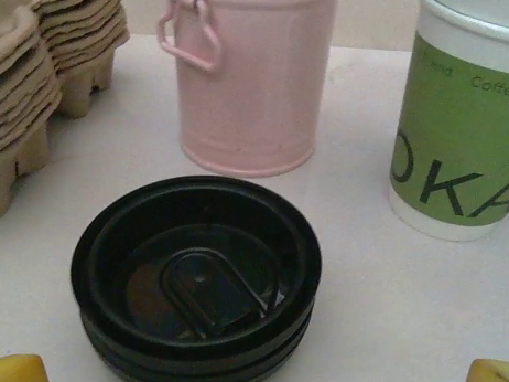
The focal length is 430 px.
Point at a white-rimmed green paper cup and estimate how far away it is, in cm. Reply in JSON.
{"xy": [497, 94], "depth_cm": 16.7}
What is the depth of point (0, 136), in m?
0.191
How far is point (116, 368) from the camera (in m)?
0.140
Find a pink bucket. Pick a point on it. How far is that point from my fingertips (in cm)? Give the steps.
Where the fingertips would meet: pixel (257, 379), depth ≈ 9.4 cm
Pink bucket: pixel (251, 22), depth ≈ 20.1 cm
Forward = object depth − fingertip depth = 20.1 − 9.4 = 10.7 cm
Right of the fingertips ≈ -0.1 cm
Down from the fingertips ≈ -12.7 cm
Distance = √(forward² + right² + down²) = √(10.7² + (-0.1)² + (-12.7)²) = 16.6 cm
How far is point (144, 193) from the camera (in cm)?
18.1
